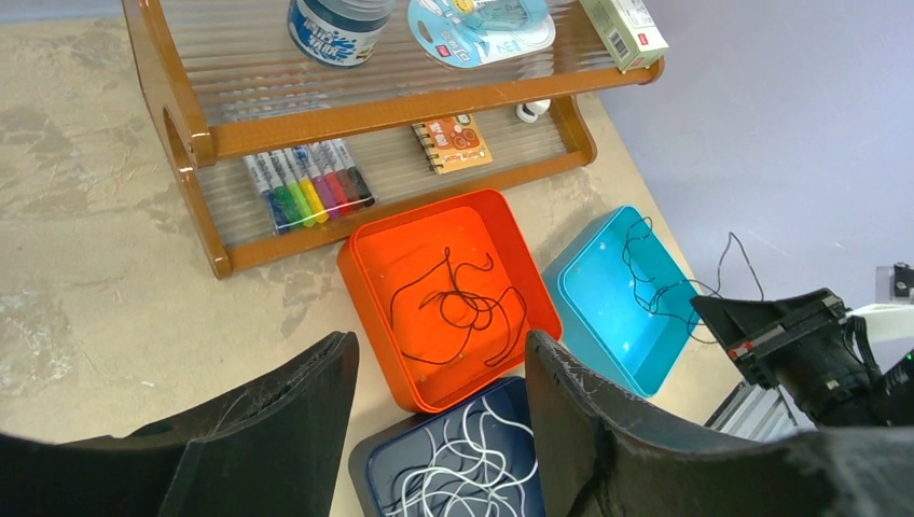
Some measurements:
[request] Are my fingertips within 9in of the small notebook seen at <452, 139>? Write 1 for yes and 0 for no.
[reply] 0
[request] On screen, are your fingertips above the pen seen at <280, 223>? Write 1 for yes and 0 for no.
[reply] 0
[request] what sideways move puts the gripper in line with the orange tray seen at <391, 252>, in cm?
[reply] Left 6.8cm
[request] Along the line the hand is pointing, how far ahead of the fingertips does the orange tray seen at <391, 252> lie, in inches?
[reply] 10.1in
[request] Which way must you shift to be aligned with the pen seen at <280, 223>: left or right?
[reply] Left
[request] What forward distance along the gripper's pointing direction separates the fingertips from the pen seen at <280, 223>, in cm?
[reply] 22.0cm
